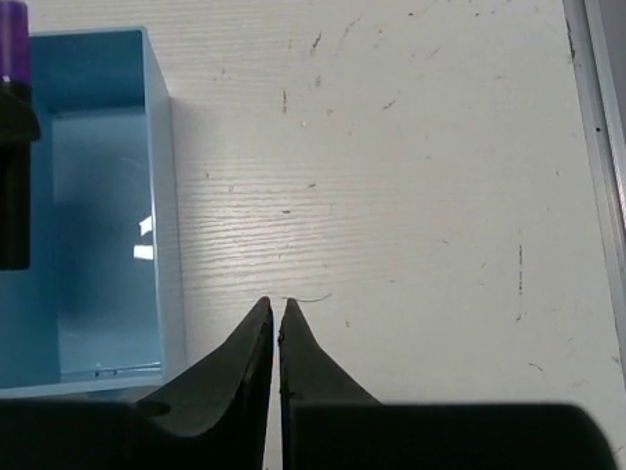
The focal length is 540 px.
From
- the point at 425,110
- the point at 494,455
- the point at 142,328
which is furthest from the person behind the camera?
the point at 425,110

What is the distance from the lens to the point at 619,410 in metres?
0.31

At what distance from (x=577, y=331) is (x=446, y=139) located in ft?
0.45

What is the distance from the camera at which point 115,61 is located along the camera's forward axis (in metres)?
0.28

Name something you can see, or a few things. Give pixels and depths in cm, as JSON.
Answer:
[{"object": "light blue bin", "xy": [156, 189], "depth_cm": 24.8}]

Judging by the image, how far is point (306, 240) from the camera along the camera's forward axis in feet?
1.03

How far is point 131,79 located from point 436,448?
29.8cm

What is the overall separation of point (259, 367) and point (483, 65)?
0.997ft

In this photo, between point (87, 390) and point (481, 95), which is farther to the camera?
point (481, 95)

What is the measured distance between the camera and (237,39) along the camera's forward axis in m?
0.34

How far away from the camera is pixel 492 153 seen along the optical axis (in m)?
0.33

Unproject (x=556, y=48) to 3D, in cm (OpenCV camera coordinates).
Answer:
(15.6, -11.9, 35.1)

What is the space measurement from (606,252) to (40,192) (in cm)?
32.8

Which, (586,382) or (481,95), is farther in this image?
(481,95)

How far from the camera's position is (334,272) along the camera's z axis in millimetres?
311

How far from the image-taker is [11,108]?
7.79 inches

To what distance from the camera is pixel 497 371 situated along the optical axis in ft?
1.01

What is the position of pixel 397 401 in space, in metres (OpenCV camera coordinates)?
(0.047, 0.093, 0.300)
